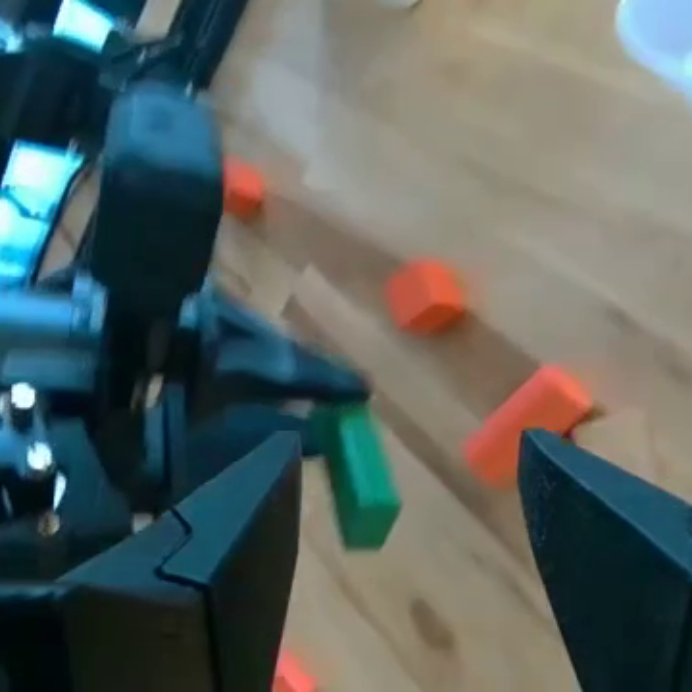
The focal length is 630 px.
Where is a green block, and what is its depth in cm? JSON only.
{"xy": [360, 473], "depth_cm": 19.9}
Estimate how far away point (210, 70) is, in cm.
56.2
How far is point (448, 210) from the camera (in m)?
0.375
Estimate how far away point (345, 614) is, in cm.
38.3
